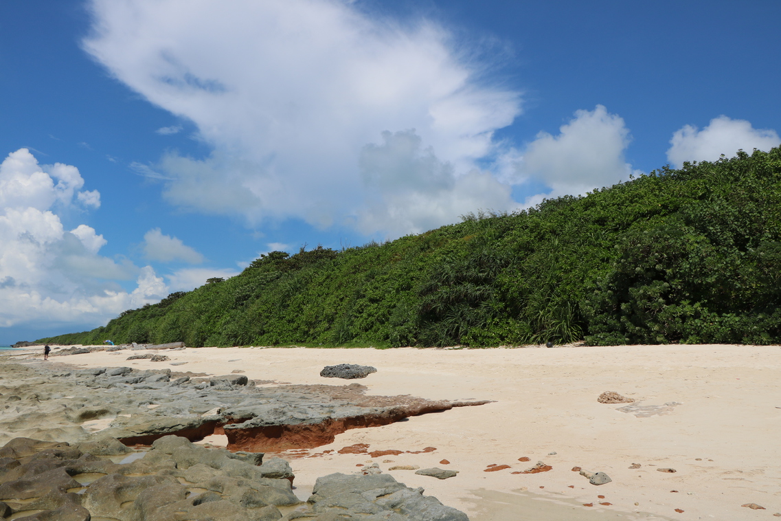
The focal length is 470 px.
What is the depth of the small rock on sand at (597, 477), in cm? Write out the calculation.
Endpoints: (580, 474), (611, 479)
Actual size ≈ 22.8 cm
Size in the image = √((611 - 580)² + (479 - 474)²) = 31 px
Depth = focal length × actual size / size in the image = 470 × 22.8 / 31 = 345.7 cm
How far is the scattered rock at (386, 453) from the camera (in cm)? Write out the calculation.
Endpoints: (369, 454), (402, 451)
Actual size ≈ 32.6 cm
Size in the image = √((402 - 369)² + (454 - 451)²) = 33 px
Depth = focal length × actual size / size in the image = 470 × 32.6 / 33 = 464.3 cm
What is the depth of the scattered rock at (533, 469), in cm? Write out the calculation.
Endpoints: (511, 473), (551, 466)
Actual size ≈ 33.1 cm
Size in the image = √((551 - 511)² + (473 - 466)²) = 41 px
Depth = focal length × actual size / size in the image = 470 × 33.1 / 41 = 379.4 cm
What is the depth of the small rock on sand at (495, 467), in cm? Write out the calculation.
Endpoints: (483, 471), (510, 466)
Actual size ≈ 22.6 cm
Size in the image = √((510 - 483)² + (471 - 466)²) = 27 px
Depth = focal length × actual size / size in the image = 470 × 22.6 / 27 = 393.4 cm
